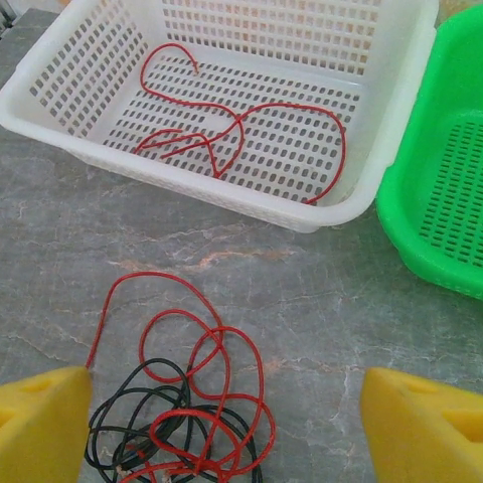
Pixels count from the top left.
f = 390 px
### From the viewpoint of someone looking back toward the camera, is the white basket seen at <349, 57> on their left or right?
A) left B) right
A

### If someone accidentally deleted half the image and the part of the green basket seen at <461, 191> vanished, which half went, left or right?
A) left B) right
B

